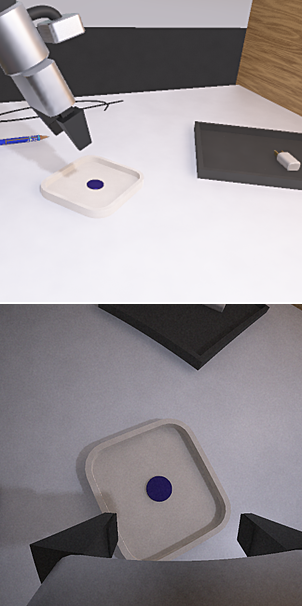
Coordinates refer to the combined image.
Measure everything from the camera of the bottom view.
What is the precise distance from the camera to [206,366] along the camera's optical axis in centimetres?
26.1

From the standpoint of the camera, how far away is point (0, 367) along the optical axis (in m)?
0.226

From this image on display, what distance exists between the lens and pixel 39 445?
7.99 inches

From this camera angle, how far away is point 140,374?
24.3 cm

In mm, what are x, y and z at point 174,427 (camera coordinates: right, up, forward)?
(25, 29, 221)

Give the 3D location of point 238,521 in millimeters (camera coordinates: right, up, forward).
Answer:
(91, -70, 204)

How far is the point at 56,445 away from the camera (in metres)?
0.205

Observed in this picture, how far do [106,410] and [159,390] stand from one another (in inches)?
2.55

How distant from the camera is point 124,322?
27.0 centimetres

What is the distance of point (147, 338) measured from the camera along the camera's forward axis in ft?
0.868

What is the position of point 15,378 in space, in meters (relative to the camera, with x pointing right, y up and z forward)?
(-0.174, 0.096, 0.223)

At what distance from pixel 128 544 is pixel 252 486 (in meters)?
0.147

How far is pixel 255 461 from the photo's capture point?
8.95 inches

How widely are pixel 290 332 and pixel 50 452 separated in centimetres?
49.3

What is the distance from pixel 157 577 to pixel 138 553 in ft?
0.473

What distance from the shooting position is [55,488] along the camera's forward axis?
19.3 centimetres
